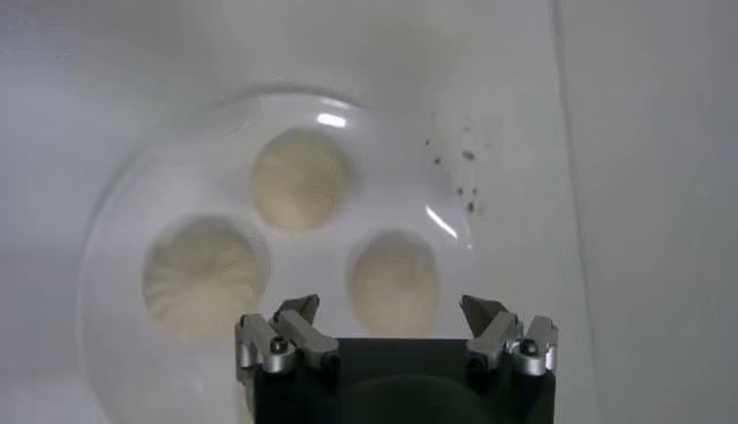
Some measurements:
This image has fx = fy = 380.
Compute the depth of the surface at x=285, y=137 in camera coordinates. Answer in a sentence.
The distance between the lens and the surface at x=285, y=137 is 12.9 inches.

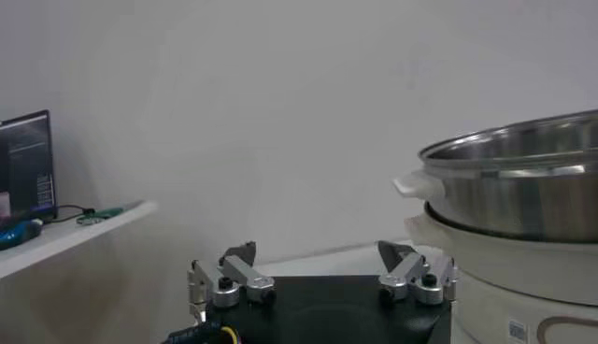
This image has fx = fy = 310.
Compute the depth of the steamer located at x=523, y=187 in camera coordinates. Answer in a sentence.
The distance between the lens and the steamer located at x=523, y=187 is 10.0 inches.

